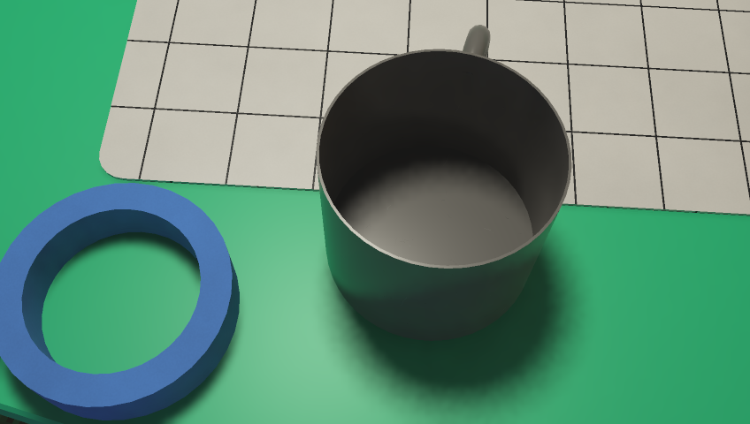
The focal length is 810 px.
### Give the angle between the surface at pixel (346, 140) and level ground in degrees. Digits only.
90

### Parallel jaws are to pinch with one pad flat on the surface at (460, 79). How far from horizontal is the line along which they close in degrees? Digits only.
0

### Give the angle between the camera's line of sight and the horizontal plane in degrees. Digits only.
63

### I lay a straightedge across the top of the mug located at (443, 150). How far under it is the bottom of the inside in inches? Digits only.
2.9

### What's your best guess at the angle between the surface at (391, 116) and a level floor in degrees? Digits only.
90

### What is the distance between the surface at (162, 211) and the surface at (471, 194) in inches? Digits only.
5.7

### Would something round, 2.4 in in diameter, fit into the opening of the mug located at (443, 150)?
yes

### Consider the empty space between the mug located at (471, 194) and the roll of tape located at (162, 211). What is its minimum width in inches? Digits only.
1.7

